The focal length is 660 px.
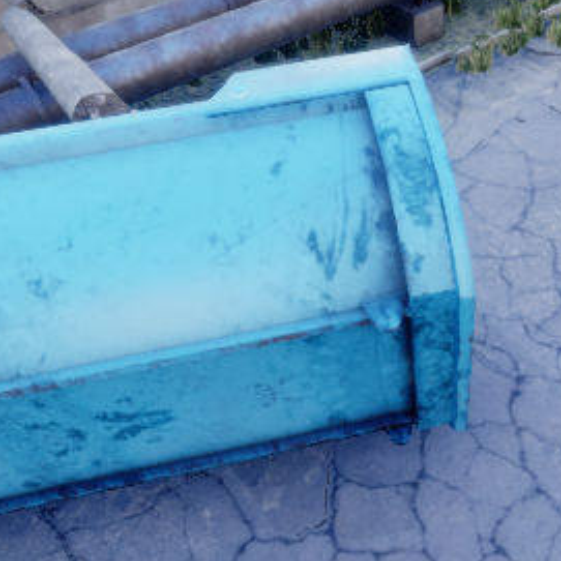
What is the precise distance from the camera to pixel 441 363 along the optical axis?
4.21 meters

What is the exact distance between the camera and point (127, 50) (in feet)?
27.8

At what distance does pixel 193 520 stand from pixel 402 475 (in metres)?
1.68

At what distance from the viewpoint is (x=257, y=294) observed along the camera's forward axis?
384 cm

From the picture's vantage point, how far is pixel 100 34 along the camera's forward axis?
903cm

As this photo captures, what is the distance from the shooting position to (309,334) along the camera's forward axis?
12.6ft

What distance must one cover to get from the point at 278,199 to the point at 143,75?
5.20m

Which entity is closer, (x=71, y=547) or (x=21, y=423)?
(x=21, y=423)

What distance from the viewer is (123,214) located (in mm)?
3949

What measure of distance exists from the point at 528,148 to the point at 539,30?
2.85 m

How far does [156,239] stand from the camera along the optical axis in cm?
388

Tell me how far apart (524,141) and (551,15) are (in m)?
3.44

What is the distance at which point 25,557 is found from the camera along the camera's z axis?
5.41 meters

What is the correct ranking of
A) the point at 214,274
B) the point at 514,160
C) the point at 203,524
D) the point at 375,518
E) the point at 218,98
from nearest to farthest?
1. the point at 214,274
2. the point at 218,98
3. the point at 375,518
4. the point at 203,524
5. the point at 514,160

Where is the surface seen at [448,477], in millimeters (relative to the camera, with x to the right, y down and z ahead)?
(1354, 1581, 5075)

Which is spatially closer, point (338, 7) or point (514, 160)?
point (514, 160)

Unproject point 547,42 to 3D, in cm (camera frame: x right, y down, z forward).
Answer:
(398, -353, 946)

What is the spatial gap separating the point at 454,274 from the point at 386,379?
1.09 metres

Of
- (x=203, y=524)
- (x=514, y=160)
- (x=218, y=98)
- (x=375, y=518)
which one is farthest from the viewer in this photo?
(x=514, y=160)

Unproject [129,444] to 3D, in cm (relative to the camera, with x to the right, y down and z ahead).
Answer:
(-97, 111, 467)

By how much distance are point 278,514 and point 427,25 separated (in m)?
7.72

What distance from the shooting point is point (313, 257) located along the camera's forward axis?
3.79 m
